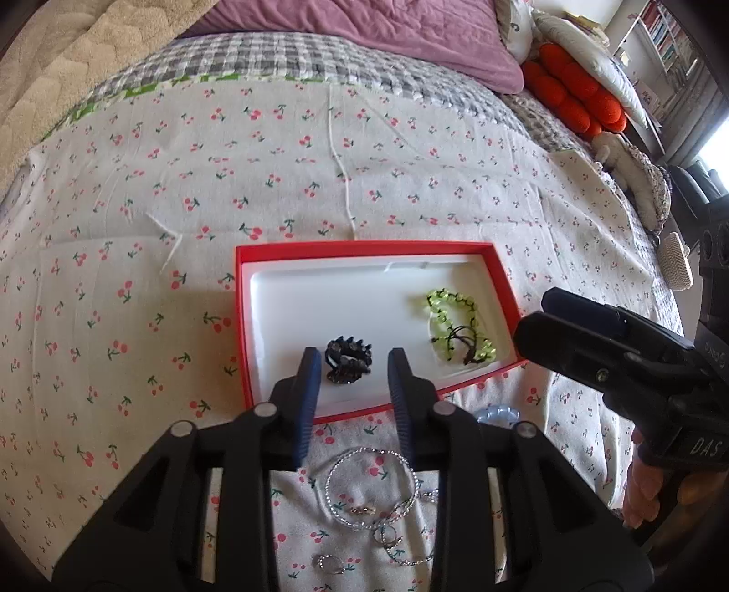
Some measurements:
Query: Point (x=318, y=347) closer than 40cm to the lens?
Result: Yes.
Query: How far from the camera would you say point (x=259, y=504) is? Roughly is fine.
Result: 4cm.
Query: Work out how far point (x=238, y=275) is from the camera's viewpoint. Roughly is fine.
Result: 13cm.
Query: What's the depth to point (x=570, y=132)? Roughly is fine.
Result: 54cm.
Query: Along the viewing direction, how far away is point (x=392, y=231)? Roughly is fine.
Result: 23cm.
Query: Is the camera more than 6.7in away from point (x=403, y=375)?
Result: No.
